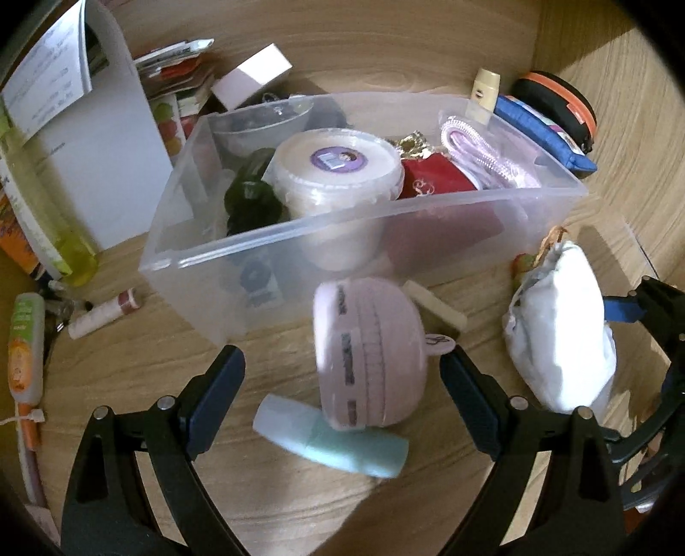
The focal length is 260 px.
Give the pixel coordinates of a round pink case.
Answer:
(367, 354)

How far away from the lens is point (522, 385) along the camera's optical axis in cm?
11.9

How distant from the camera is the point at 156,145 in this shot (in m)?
0.140

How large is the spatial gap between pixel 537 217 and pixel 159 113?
0.915ft

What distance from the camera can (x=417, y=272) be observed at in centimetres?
13.7

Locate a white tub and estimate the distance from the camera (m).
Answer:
[338, 170], 0.118 m

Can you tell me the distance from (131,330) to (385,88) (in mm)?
382

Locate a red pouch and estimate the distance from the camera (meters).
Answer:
(436, 179), 0.152 meters

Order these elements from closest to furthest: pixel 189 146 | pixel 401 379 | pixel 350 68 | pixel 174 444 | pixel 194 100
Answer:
pixel 174 444 < pixel 401 379 < pixel 189 146 < pixel 194 100 < pixel 350 68

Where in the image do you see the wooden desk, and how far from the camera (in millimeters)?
(128, 368), 122 millimeters

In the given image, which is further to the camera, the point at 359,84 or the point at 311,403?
the point at 359,84

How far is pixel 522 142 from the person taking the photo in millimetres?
160

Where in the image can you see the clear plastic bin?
(363, 221)

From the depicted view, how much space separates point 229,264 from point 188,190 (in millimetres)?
65

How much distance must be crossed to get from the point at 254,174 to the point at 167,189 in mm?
64

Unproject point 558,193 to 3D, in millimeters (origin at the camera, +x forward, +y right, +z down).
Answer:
(108, 124, -48)

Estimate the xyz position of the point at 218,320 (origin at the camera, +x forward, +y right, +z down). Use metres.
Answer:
(0.115, -0.060, 0.021)

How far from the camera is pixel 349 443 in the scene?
97 mm

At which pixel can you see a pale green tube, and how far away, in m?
[334, 441], 0.097 m

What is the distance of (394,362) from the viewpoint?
79 mm

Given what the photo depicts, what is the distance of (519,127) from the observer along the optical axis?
266 millimetres

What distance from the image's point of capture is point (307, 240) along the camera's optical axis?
8.9 cm

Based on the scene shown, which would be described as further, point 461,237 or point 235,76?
point 235,76
